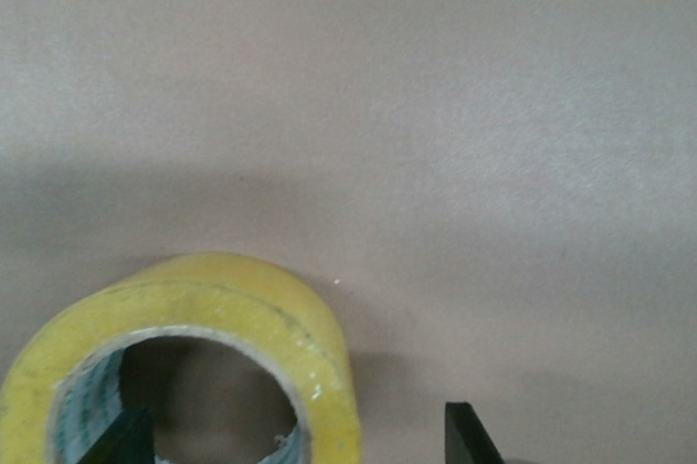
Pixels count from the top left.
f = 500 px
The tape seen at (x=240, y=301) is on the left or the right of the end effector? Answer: Left
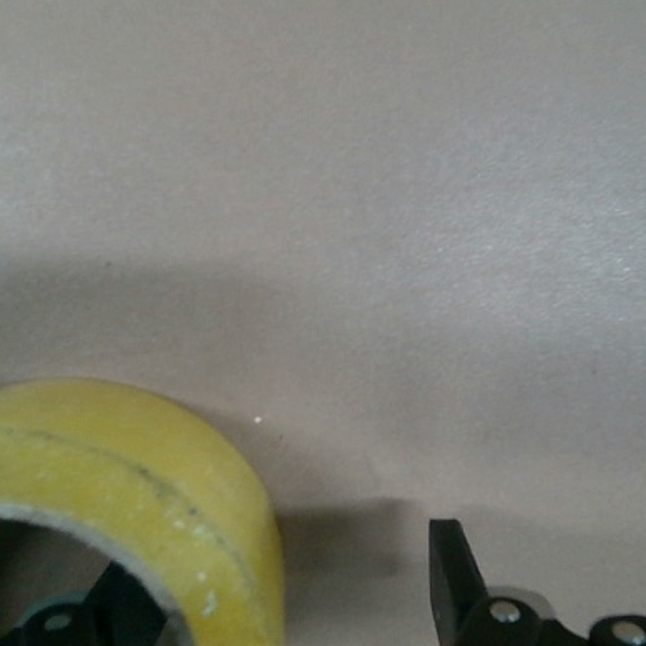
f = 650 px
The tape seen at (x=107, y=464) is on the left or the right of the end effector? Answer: Left
